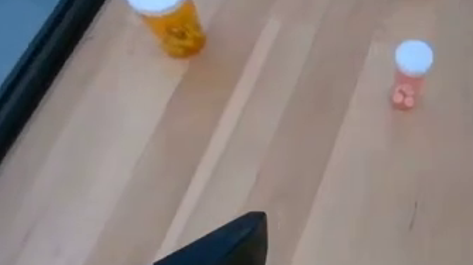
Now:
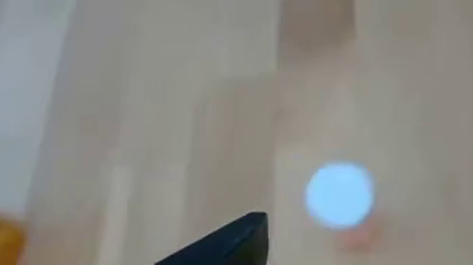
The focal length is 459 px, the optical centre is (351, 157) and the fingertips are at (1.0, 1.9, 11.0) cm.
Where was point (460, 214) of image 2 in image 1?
[471, 113]
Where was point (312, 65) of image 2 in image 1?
[408, 1]
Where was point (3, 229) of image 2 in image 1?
[200, 29]
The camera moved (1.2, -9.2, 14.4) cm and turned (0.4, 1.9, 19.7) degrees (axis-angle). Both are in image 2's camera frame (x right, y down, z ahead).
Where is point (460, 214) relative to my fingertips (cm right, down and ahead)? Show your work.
Match in image 1: (471, 113)
Lens distortion: small
Without the rotation = (471, 113) rotated by (-0.4, -1.9, -19.7) degrees = (434, 82)
Shift in y = 82 - 214 = -132 px
Pixels from centre = 82 - 157 = -75 px
Depth = (focal length * move down - pixels from centre * move ahead) / shift = (459 * (-9.2) - (-75) * 14.4) / (-132) = (-4222.8 - (-1080)) / (-132) = -3142.8 / (-132) = 23.8 cm
Right of the camera = (x - centre x) * depth / focal length = (460 - 351) * 23.8 / 459 = 5.7 cm
Down from the camera = (y - centre y) * depth / focal length = (214 - 157) * 23.8 / 459 = 3.0 cm
Offset = (right, down, depth) - fingertips = (5.7, 3.0, 23.8) - (1.0, 1.9, 11.0) = (4.7, 1.1, 12.8) cm
Is that point where the fingertips would close? no
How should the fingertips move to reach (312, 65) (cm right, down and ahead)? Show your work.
Match in image 1: (408, 1)
Lens distortion: small
Without the rotation = (408, 1) rotated by (-0.4, -1.9, -19.7) degrees = (338, -3)
Shift in y = -3 - 65 = -68 px
Pixels from centre = -3 - 157 = -160 px
Depth = (focal length * move down - pixels from centre * move ahead) / shift = (459 * (-9.2) - (-160) * 14.4) / (-68) = (-4222.8 - (-2304)) / (-68) = -1918.8 / (-68) = 28.2 cm
Right of the camera = (x - centre x) * depth / focal length = (312 - 351) * 28.2 / 459 = -2.4 cm
Down from the camera = (y - centre y) * depth / focal length = (65 - 157) * 28.2 / 459 = -5.7 cm
Offset = (right, down, depth) - fingertips = (-2.4, -5.7, 28.2) - (1.0, 1.9, 11.0) = (-3.4, -7.6, 17.2) cm
Is that point where the fingertips would close? no
